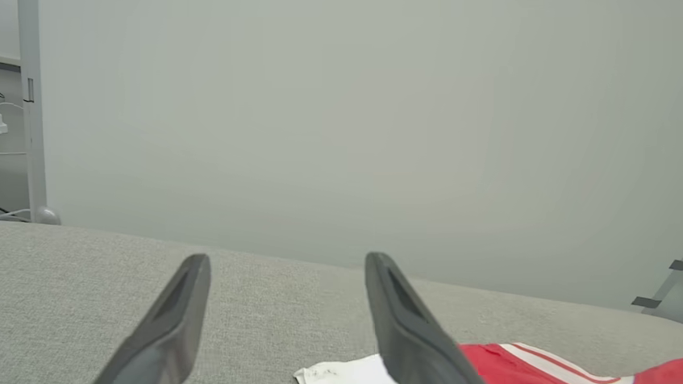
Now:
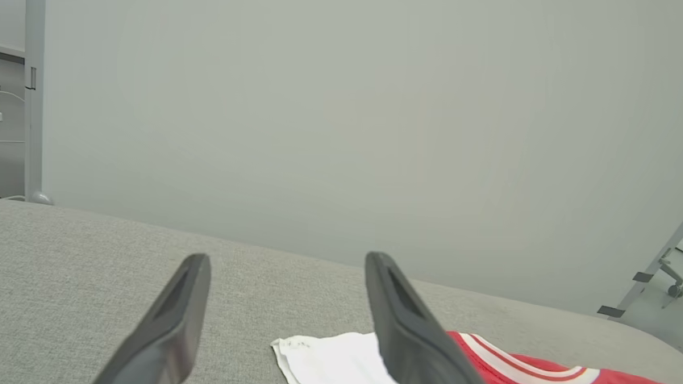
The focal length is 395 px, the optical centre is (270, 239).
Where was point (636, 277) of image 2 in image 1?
[673, 265]
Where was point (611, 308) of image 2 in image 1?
[647, 299]
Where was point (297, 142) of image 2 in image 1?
[309, 142]
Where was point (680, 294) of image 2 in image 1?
out of view
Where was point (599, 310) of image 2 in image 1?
[634, 302]
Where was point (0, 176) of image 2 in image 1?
[8, 189]
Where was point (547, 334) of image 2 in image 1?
[591, 339]
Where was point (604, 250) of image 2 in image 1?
[639, 239]
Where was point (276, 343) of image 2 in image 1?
[301, 373]
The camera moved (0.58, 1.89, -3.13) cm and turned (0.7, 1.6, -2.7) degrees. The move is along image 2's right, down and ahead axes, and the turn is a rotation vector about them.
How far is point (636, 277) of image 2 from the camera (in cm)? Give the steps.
Same point in image 1: (673, 265)
Lens distortion: too large to triangulate
Estimated depth ≈ 77.6 cm
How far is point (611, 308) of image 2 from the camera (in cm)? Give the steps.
Same point in image 1: (647, 299)
Lens distortion: too large to triangulate
Estimated depth ≈ 81.2 cm
